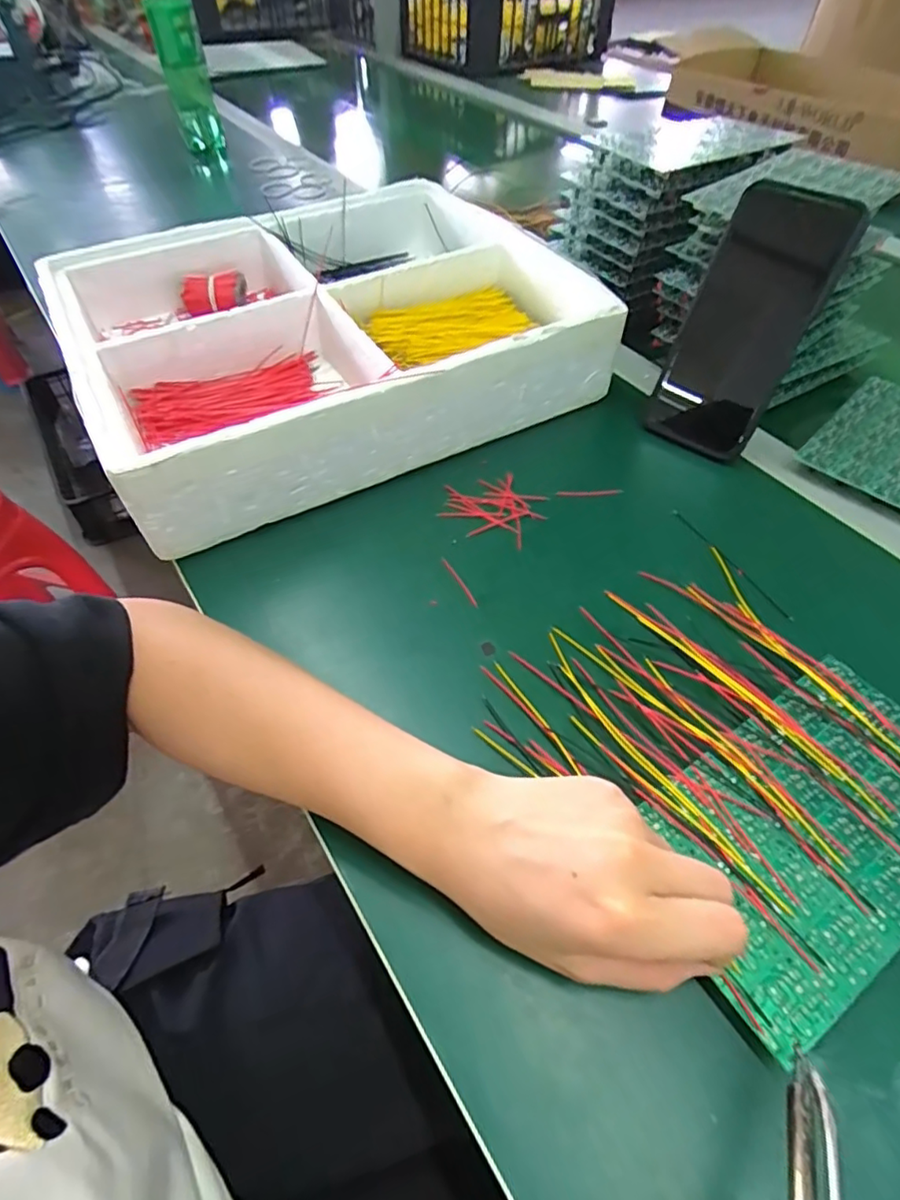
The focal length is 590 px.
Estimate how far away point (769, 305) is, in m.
0.405
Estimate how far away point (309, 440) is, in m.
0.455
